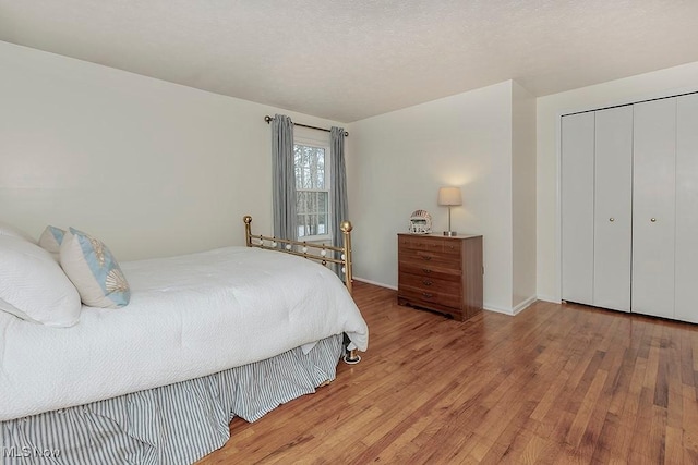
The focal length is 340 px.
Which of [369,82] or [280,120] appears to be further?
[280,120]

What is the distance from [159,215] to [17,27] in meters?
1.64

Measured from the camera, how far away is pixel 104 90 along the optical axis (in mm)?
2984

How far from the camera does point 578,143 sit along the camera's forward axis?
3.71 metres

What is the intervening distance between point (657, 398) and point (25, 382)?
3076mm

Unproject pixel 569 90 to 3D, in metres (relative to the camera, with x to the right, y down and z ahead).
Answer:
(2.43, -1.56, 3.73)

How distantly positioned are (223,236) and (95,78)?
181 centimetres

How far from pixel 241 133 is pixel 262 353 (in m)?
2.86

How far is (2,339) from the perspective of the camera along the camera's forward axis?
1188 millimetres

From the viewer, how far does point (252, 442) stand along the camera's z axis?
5.49ft

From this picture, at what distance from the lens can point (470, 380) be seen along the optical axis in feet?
7.32

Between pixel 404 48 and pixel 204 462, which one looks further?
pixel 404 48

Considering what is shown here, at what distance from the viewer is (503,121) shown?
11.5 feet

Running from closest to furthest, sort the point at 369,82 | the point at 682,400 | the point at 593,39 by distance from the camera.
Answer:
the point at 682,400, the point at 593,39, the point at 369,82

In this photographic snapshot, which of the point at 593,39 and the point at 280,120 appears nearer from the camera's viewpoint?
the point at 593,39

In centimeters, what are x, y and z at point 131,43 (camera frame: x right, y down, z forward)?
(-164, -143, 256)

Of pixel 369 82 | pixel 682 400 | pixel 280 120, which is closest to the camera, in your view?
pixel 682 400

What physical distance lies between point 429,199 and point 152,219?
10.1 ft

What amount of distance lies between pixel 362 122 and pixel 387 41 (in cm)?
239

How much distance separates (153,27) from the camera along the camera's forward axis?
2.35 metres

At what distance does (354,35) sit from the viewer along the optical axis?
2.47 m

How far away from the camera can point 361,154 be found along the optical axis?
16.6 ft

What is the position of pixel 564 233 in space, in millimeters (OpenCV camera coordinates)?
(2446, 12, 3861)
